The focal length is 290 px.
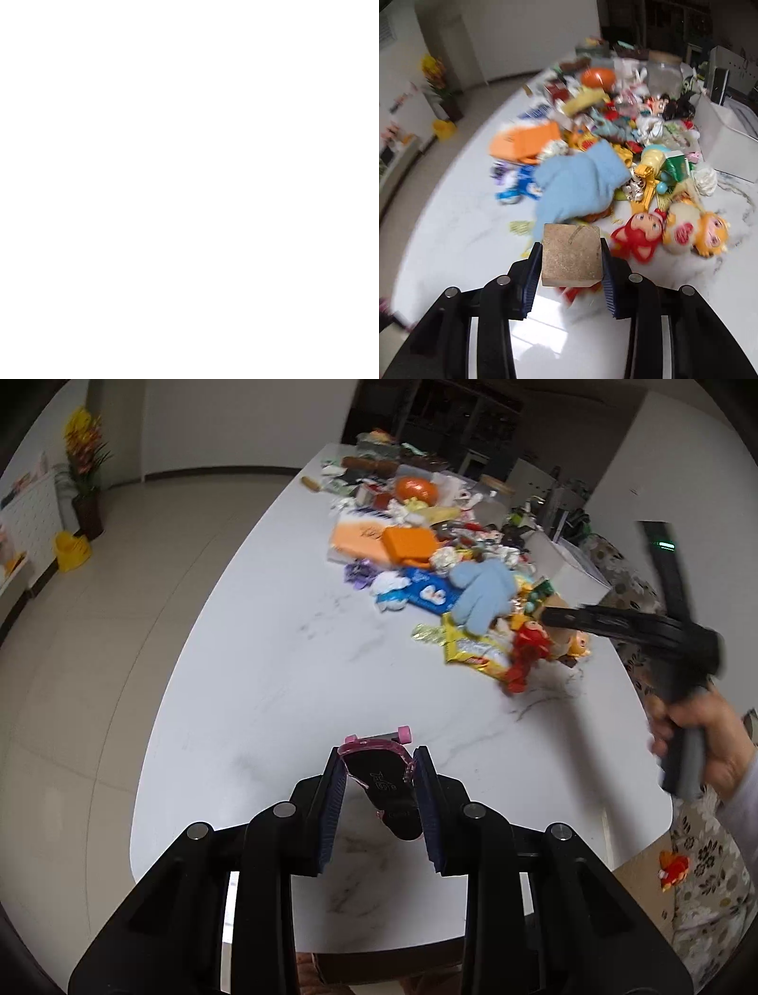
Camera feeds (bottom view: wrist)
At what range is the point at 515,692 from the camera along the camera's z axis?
313mm

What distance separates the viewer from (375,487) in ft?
1.601

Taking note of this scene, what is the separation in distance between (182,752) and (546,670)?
1.495 feet

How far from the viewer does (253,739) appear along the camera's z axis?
0.221 metres

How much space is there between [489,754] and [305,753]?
6.99 inches

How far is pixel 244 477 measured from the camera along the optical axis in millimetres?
2237

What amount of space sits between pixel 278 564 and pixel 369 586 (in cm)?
12.9

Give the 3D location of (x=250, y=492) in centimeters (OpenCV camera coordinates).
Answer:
(-119.8, -177.9, 202.8)

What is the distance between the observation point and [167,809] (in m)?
0.165

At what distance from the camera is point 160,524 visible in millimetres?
1511

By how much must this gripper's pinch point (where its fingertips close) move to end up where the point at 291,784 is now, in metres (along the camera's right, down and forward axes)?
(-0.069, 0.041, 0.079)

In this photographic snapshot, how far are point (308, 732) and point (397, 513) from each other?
1.342 feet

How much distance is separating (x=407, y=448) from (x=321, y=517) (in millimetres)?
836

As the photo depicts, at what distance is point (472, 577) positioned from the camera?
32.8 centimetres

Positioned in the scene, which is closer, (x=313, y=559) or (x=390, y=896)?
(x=390, y=896)

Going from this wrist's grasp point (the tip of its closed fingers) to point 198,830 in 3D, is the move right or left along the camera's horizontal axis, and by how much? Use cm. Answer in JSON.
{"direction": "left", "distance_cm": 5.3}

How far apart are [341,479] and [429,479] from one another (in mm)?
222

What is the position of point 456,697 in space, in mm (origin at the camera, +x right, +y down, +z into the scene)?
(79, 10, 304)

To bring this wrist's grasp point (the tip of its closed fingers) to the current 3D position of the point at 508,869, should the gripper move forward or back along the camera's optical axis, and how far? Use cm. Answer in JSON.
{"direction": "back", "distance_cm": 7.5}

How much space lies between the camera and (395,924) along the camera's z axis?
16.6 centimetres

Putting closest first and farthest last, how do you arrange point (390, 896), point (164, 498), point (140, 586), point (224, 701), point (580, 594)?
point (390, 896), point (224, 701), point (580, 594), point (140, 586), point (164, 498)

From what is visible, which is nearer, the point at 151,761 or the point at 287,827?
the point at 287,827

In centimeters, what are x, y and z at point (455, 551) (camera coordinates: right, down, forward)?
(9.6, -17.9, 34.9)

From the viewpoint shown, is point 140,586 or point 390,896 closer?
point 390,896

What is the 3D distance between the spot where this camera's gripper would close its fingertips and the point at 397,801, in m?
0.022

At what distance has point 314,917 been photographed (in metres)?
0.156

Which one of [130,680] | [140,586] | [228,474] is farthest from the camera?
[228,474]
